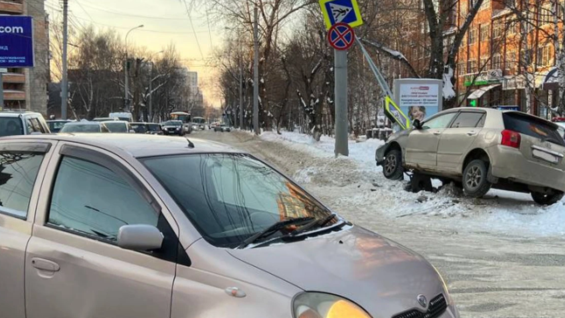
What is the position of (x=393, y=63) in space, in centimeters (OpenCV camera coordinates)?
(808, -690, 4554)

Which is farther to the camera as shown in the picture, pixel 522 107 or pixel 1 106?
pixel 522 107

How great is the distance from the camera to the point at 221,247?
3.24 metres

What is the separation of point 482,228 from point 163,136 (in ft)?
22.1

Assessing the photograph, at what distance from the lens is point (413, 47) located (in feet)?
125

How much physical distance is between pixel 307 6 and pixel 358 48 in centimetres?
401

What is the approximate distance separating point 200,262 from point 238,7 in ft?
136

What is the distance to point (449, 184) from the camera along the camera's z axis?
1198cm

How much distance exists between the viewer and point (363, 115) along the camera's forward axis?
57.1 m

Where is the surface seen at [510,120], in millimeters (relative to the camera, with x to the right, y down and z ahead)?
(3870, -661, 10461)

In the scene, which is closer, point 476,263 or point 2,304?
point 2,304

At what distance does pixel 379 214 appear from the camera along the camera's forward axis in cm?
1133

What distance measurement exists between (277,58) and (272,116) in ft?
48.5

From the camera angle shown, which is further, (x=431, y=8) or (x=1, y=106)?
(x=1, y=106)

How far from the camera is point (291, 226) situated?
3.72 meters

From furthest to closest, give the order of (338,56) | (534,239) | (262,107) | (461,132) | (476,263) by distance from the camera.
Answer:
(262,107), (338,56), (461,132), (534,239), (476,263)

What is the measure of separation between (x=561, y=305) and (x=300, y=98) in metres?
39.8

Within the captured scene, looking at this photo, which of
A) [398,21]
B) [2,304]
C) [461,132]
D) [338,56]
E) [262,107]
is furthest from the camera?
[262,107]

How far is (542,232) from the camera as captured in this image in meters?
9.38

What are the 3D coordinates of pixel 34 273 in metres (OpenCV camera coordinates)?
(-1.39, 0.65, 3.74)

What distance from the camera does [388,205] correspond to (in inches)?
467

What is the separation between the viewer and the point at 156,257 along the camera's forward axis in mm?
3327

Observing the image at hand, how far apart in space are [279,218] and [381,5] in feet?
95.1
